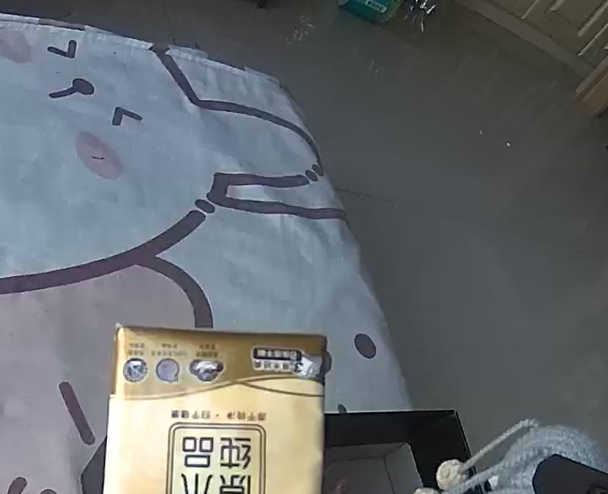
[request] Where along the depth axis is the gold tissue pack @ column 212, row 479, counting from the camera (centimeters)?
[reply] approximately 13.4 centimeters
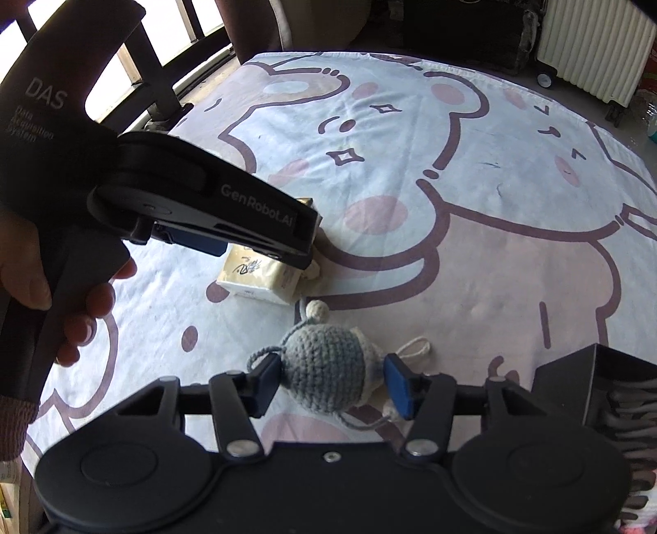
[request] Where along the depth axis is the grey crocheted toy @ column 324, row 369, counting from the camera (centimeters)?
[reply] approximately 12.4 centimeters
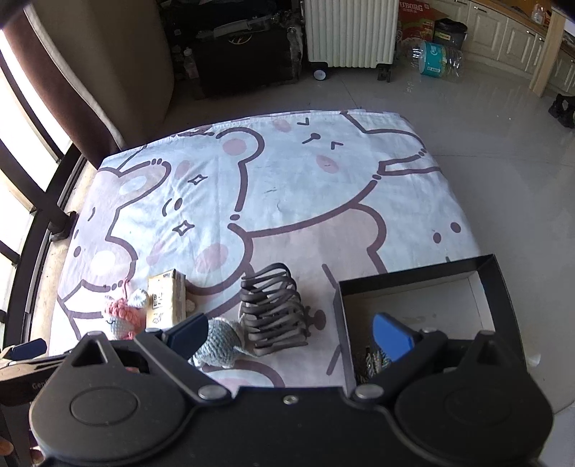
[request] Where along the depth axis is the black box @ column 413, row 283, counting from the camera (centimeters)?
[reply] approximately 29.0 centimeters
